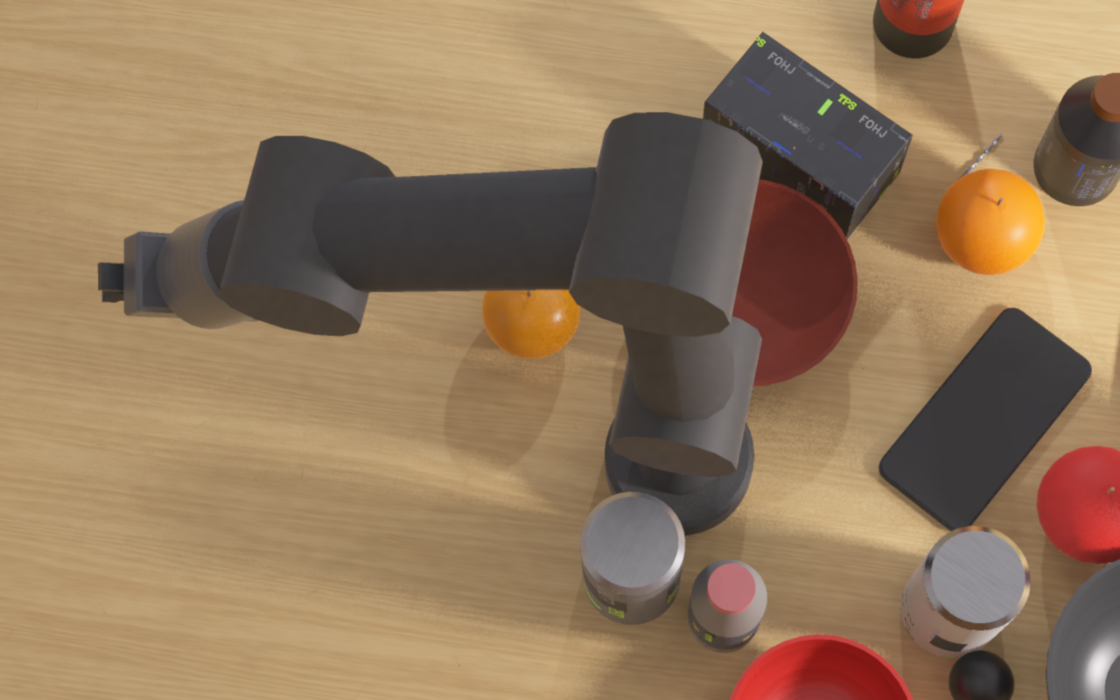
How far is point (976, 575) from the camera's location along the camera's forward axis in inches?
50.79

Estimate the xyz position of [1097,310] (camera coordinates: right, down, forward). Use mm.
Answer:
(379, -28, 1465)

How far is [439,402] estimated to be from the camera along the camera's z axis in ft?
4.79

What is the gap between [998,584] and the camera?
1.29 m

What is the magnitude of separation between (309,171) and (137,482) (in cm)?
44.4

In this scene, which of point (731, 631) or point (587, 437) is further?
point (587, 437)

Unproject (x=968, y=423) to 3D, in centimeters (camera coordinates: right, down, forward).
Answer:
(28.2, 5.1, 143.5)

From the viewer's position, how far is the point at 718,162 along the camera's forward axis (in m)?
0.97

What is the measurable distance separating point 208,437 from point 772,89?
1.516 ft

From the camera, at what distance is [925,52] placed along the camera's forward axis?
1517 millimetres

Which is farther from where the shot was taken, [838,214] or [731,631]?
[838,214]

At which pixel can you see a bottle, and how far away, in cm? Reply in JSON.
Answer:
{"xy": [726, 605], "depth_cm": 129.9}

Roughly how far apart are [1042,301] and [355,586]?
1.709ft

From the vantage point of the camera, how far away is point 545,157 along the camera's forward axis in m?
1.51

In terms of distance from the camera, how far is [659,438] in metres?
1.22

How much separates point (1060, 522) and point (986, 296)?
18.7 centimetres

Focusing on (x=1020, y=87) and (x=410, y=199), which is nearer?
(x=410, y=199)

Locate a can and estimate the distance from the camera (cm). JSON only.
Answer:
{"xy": [632, 557], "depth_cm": 130.0}

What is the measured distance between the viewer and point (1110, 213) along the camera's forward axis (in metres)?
1.49
